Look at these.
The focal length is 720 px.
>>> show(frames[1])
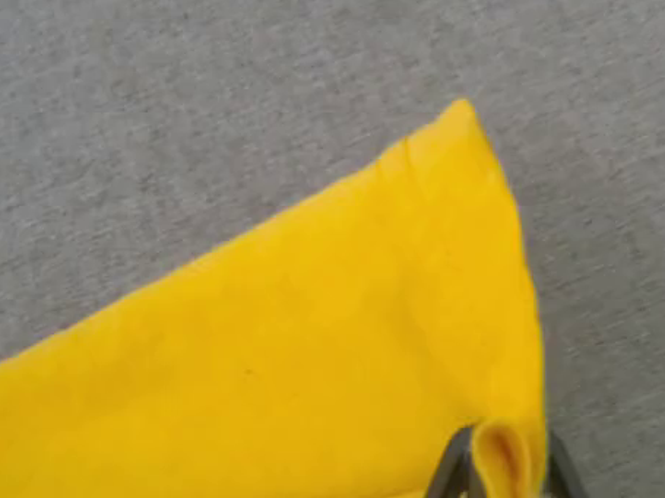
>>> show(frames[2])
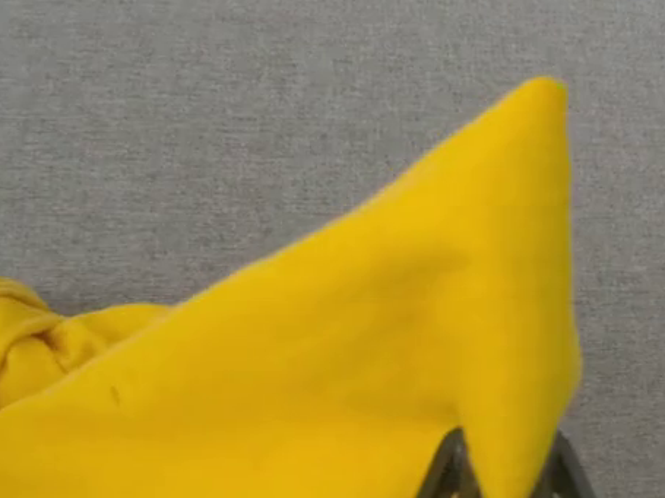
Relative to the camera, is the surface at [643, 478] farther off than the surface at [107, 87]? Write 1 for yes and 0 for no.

0

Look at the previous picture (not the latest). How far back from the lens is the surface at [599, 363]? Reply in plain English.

13.2 cm.

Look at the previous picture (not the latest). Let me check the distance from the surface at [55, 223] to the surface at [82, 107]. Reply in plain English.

Just about 3.0 cm.

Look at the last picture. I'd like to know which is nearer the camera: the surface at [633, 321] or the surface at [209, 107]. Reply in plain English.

The surface at [633, 321], by the look of it.

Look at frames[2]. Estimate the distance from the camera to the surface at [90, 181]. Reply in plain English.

Maybe 26.7 cm.

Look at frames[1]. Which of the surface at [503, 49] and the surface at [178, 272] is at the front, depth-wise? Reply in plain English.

The closer one is the surface at [178, 272].

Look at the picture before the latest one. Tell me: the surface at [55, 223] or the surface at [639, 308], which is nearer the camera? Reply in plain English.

the surface at [639, 308]

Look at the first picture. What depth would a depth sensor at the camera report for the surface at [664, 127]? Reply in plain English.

Estimated at 15.0 cm.

